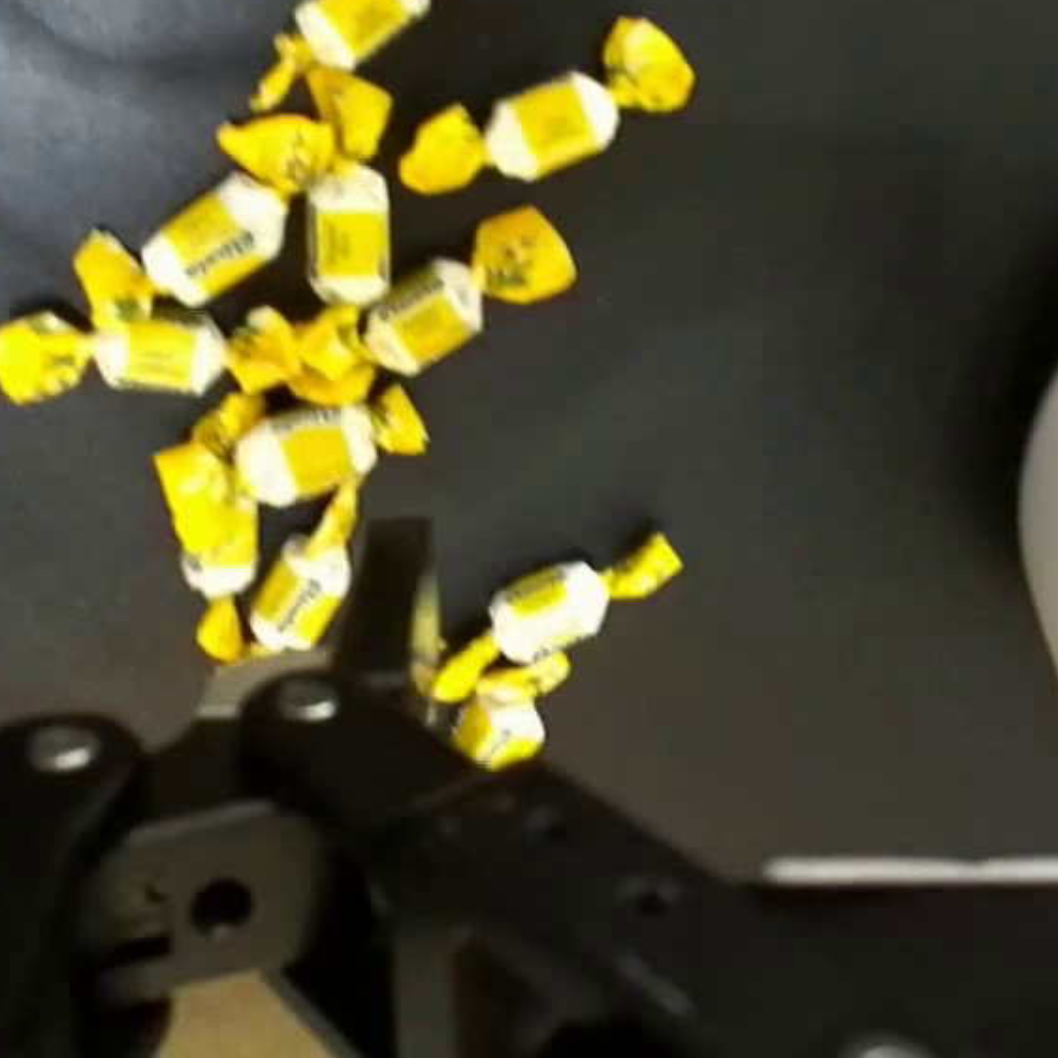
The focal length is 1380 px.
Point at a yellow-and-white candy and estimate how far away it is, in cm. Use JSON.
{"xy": [213, 245], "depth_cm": 26.0}
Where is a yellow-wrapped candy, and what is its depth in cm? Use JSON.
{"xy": [371, 0], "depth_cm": 24.7}
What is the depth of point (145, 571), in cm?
29.2
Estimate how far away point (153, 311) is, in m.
0.269
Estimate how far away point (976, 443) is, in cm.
32.6
